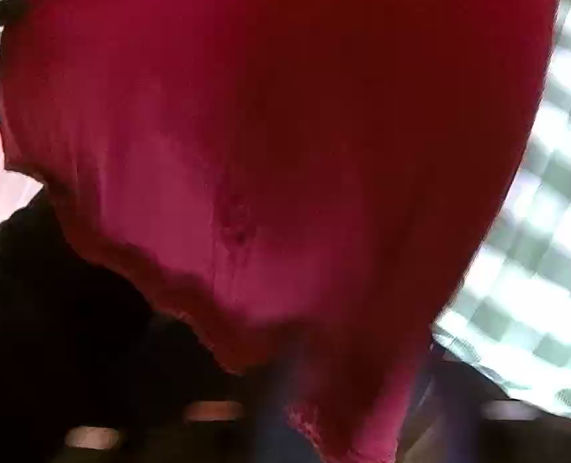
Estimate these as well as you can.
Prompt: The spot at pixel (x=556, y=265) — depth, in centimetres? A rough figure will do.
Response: 12 centimetres

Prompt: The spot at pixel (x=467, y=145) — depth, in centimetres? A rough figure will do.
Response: 13 centimetres

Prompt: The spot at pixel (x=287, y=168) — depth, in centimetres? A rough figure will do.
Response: 14 centimetres

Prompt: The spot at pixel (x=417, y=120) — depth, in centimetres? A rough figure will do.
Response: 13 centimetres

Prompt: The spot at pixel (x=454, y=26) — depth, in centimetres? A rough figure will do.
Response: 13 centimetres

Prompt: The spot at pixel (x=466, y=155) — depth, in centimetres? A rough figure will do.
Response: 13 centimetres

